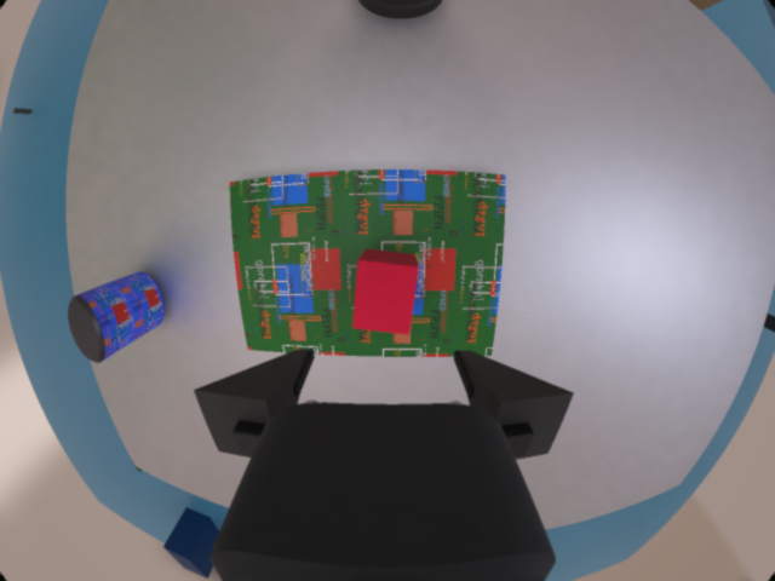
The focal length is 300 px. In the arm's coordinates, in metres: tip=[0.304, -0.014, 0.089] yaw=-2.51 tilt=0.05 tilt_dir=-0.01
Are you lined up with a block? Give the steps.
Block: at (385, 291)
Where the gripper would land: (389, 297)
Error right in the image ≈ -0.003 m
Error up in the image ≈ 0.005 m
Image right, in the arm's axes = (cos(yaw), sin(yaw)) = (cos(-2.51), sin(-2.51)) = (-0.807, -0.590)
Image up, in the arm's axes = (-sin(yaw), cos(yaw)) = (0.590, -0.807)
Move = error right × image right + error up × image up = -0.003 × (-0.807, -0.590) + 0.005 × (0.590, -0.807) = (0.005, -0.002) m
Target = tip + move = (0.304, -0.014) + (0.005, -0.002) = (0.309, -0.016) m
Length of the move = √(0.005² + (-0.002)²) = 0.005 m
Lined up (within 0.02 m)? 0.005 < 0.02, so yes
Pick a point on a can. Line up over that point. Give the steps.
Can: at (115, 315)
Where the gripper would land: (389, 297)
Error right in the image ≈ -0.272 m
Error up in the image ≈ -0.023 m
Image right, in the arm's axes = (cos(yaw), sin(yaw)) = (cos(-2.51), sin(-2.51)) = (-0.807, -0.590)
Image up, in the arm's axes = (-sin(yaw), cos(yaw)) = (0.590, -0.807)
Move = error right × image right + error up × image up = -0.272 × (-0.807, -0.590) + (-0.023) × (0.590, -0.807) = (0.206, 0.179) m
Target = tip + move = (0.304, -0.014) + (0.206, 0.179) = (0.510, 0.165) m
Length of the move = √(0.206² + 0.179²) = 0.273 m
Lined up before the move (within 0.02 m)? 0.273 ≥ 0.02, so no
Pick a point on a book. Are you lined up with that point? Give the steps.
Book: at (354, 214)
Where the gripper would land: (389, 297)
Error right in the image ≈ -0.032 m
Error up in the image ≈ 0.054 m
Image right, in the arm's axes = (cos(yaw), sin(yaw)) = (cos(-2.51), sin(-2.51)) = (-0.807, -0.590)
Image up, in the arm's axes = (-sin(yaw), cos(yaw)) = (0.590, -0.807)
Move = error right × image right + error up × image up = -0.032 × (-0.807, -0.590) + 0.054 × (0.590, -0.807) = (0.058, -0.025) m
Target = tip + move = (0.304, -0.014) + (0.058, -0.025) = (0.362, -0.039) m
Length of the move = √(0.058² + (-0.025)²) = 0.063 m
Lined up (within 0.02 m)? 0.063 ≥ 0.02, so no
